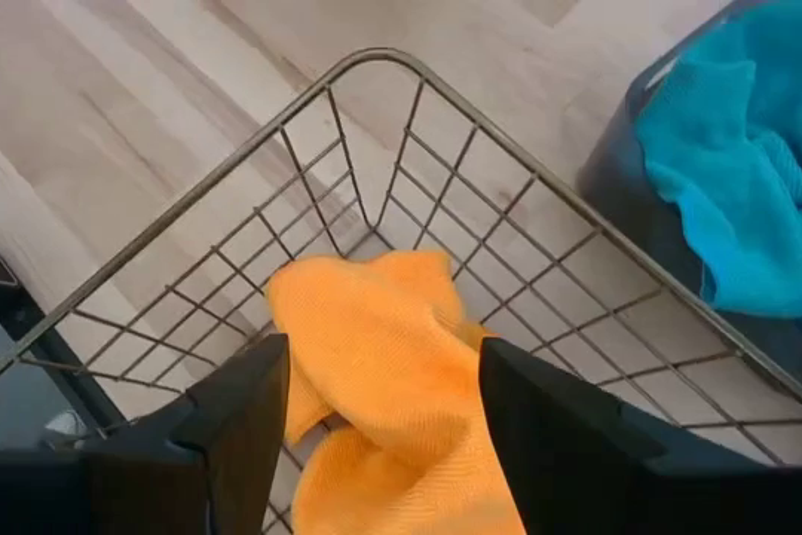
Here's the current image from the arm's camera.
Prompt: Horizontal and vertical move so the jaws point at the turquoise towel at pixel [728, 118]?
Response: right: 17.5 cm, up: 4.3 cm

Prompt: gripper has to go left to reach the orange towel at pixel [415, 381]? True or false?
Response: false

Prompt: Moving forward 4 cm along where it's aimed, does the hand stay short of the orange towel at pixel [415, 381]? True or false?
Response: true

